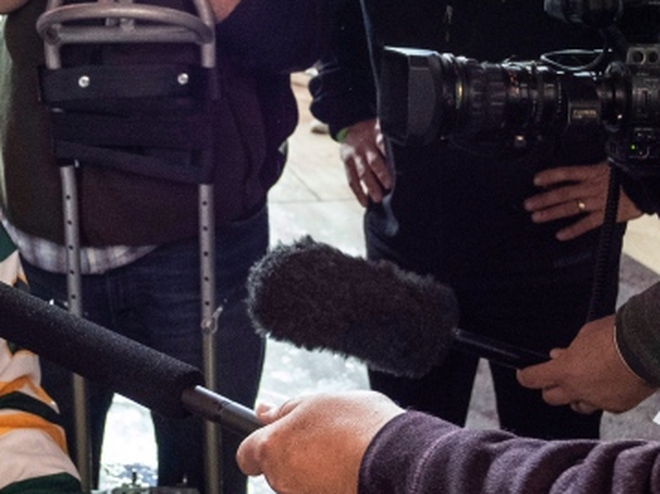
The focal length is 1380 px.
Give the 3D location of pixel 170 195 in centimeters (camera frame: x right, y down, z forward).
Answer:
(-25, -8, 212)

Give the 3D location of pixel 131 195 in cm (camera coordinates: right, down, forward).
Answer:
(-30, -8, 210)

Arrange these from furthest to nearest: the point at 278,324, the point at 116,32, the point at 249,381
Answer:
the point at 249,381 > the point at 116,32 > the point at 278,324

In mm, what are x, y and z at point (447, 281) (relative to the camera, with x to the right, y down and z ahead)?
(183, 54, 2200)

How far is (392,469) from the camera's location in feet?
3.10

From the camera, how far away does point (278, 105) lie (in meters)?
2.31

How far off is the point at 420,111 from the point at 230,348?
806 millimetres

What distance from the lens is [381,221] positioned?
2319 mm

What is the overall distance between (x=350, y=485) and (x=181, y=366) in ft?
1.07

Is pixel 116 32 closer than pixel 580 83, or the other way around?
pixel 580 83

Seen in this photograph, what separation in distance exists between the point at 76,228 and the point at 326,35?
522mm

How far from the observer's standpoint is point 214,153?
83.1 inches

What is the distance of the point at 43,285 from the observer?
2234 mm

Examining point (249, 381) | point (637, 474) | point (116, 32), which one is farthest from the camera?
point (249, 381)

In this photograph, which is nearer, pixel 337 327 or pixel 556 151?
pixel 337 327

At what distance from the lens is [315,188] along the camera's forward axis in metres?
6.04

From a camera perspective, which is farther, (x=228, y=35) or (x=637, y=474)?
(x=228, y=35)

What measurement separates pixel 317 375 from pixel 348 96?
1691mm

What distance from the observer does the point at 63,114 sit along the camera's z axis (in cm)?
196

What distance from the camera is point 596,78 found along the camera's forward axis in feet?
5.15

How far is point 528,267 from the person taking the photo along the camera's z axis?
218 cm

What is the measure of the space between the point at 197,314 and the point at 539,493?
1366 millimetres

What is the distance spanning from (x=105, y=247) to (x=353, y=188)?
1.53 feet
